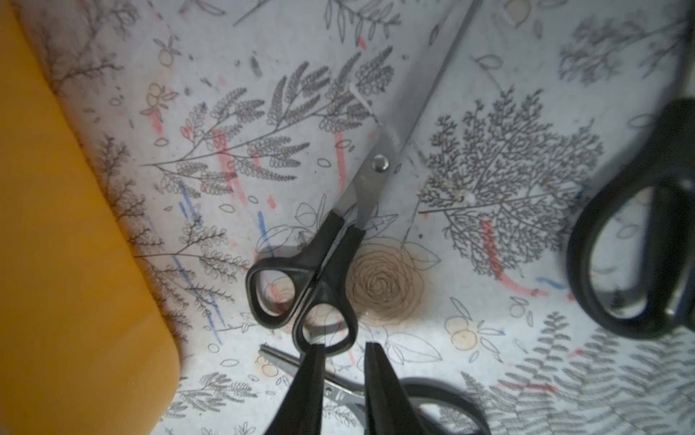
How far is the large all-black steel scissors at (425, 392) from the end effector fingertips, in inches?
2.0
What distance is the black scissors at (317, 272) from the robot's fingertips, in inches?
1.3
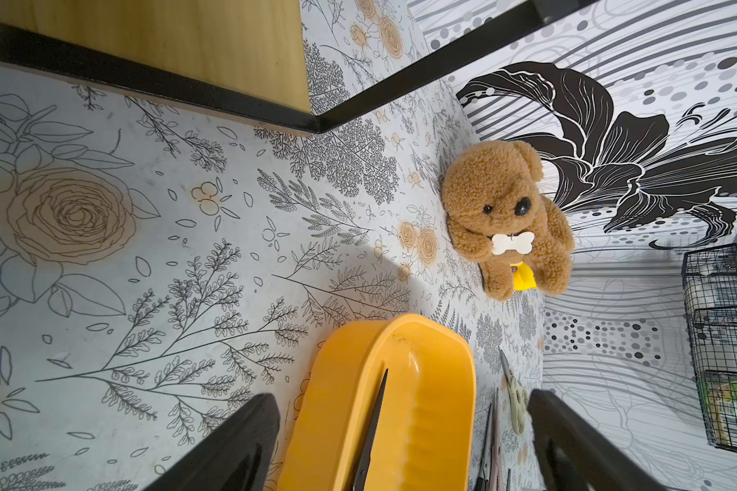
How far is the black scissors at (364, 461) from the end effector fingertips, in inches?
6.8
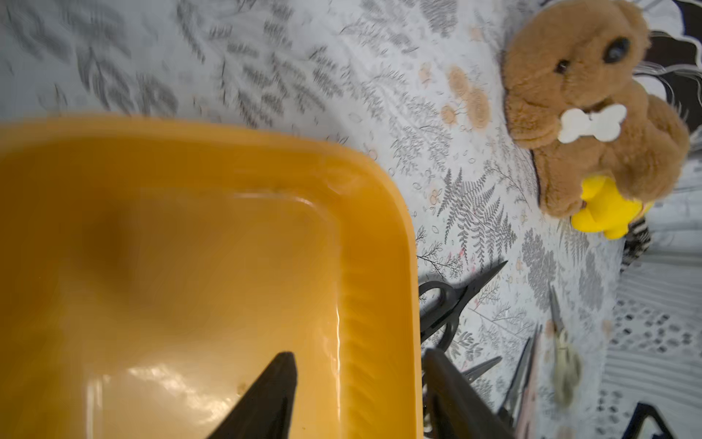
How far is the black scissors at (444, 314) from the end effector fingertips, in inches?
6.7
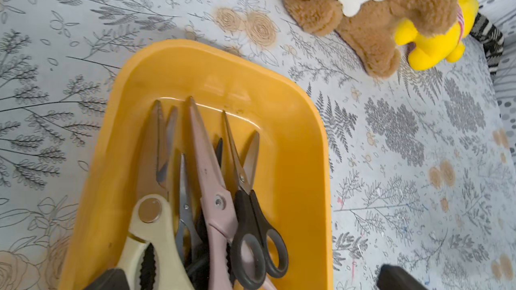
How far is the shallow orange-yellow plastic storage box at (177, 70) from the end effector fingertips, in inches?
5.9
